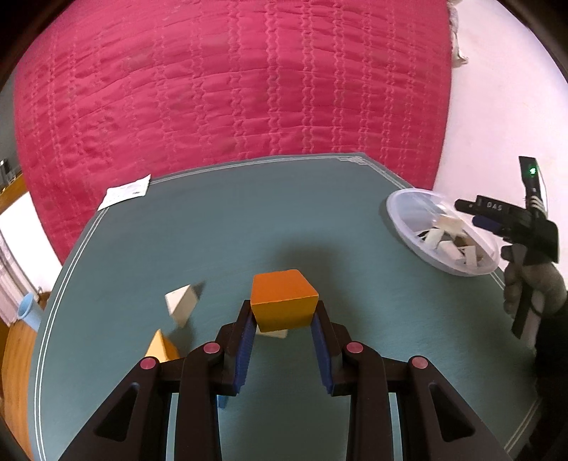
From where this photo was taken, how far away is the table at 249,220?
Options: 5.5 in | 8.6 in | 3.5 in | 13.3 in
13.3 in
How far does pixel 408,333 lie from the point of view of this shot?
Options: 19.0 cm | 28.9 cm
19.0 cm
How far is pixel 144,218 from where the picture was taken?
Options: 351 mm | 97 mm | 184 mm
351 mm
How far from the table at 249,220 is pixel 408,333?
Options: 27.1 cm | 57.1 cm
27.1 cm
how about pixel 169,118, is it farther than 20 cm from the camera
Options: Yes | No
Yes
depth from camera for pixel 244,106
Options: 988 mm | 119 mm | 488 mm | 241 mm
488 mm
